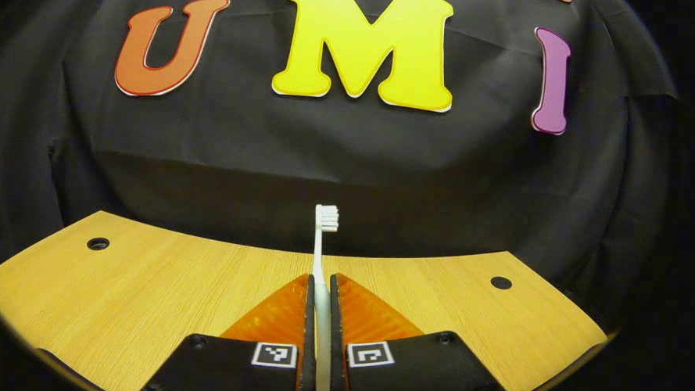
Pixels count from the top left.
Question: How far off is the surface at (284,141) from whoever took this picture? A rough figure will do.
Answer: 42 cm.

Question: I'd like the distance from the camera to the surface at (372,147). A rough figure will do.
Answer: 43 cm.

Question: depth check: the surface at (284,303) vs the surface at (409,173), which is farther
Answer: The surface at (409,173).

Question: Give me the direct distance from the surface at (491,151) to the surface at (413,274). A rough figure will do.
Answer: 31 cm.

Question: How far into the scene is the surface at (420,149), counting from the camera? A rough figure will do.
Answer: 44 cm.

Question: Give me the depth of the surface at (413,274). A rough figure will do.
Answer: 45 cm.

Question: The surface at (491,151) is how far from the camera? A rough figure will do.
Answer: 44 cm.

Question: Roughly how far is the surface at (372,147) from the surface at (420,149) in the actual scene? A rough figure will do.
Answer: 9 cm.

